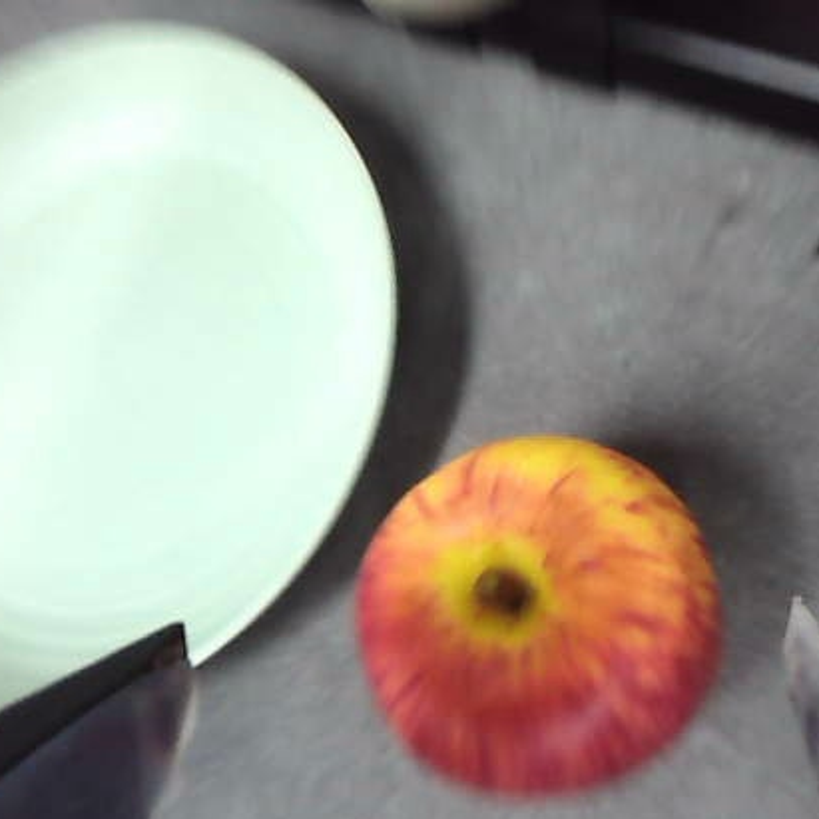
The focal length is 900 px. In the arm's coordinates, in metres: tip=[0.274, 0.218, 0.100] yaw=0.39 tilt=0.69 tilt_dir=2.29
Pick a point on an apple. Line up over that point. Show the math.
Apple: pixel (539, 608)
Going straight down, the gripper lands at: (536, 663)
Gap right in the picture ≈ 0.001 m
Gap up in the picture ≈ 0.009 m
Picture right, in the arm's axes = (cos(yaw), sin(yaw)) = (cos(0.39), sin(0.39)) = (0.925, 0.380)
Picture up, in the arm's axes = (-sin(yaw), cos(yaw)) = (-0.380, 0.925)
Move = gap right × picture right + gap up × picture up = 0.001 × (0.925, 0.380) + 0.009 × (-0.380, 0.925) = (-0.002, 0.009) m
Target = tip + move = (0.274, 0.218) + (-0.002, 0.009) = (0.272, 0.227) m
Length of the move = √((-0.002)² + 0.009²) = 0.009 m
Already lined up (within 0.02 m)? 0.009 < 0.02, so yes
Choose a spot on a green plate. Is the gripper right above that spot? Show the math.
Green plate: pixel (84, 339)
Going straight down, the gripper lands at: (536, 663)
Gap right in the picture ≈ -0.149 m
Gap up in the picture ≈ 0.100 m
Picture right, in the arm's axes = (cos(yaw), sin(yaw)) = (cos(0.39), sin(0.39)) = (0.925, 0.380)
Picture up, in the arm's axes = (-sin(yaw), cos(yaw)) = (-0.380, 0.925)
Move = gap right × picture right + gap up × picture up = -0.149 × (0.925, 0.380) + 0.100 × (-0.380, 0.925) = (-0.176, 0.036) m
Target = tip + move = (0.274, 0.218) + (-0.176, 0.036) = (0.098, 0.254) m
Length of the move = √((-0.176)² + 0.036²) = 0.180 m
Lined up (within 0.02 m)? 0.180 ≥ 0.02, so no
